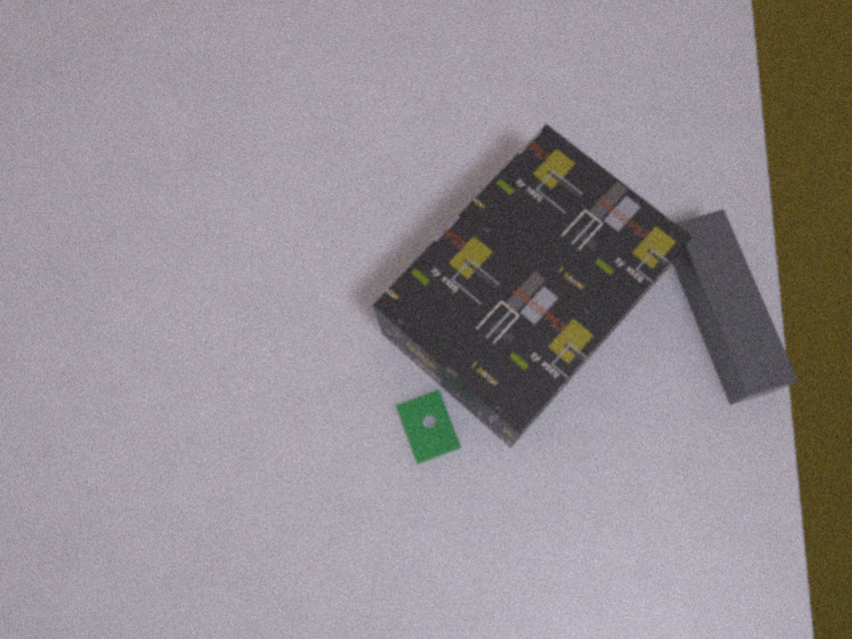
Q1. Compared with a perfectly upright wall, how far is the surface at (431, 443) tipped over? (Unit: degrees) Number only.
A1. 90

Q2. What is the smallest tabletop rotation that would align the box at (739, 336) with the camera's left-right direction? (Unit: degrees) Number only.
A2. 73

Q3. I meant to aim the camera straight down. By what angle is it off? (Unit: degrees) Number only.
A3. 16

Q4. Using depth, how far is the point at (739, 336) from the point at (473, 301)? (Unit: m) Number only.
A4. 0.273

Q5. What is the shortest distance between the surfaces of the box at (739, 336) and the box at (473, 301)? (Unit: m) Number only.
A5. 0.012

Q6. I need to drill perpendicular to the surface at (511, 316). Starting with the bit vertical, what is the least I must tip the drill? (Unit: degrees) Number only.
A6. 0

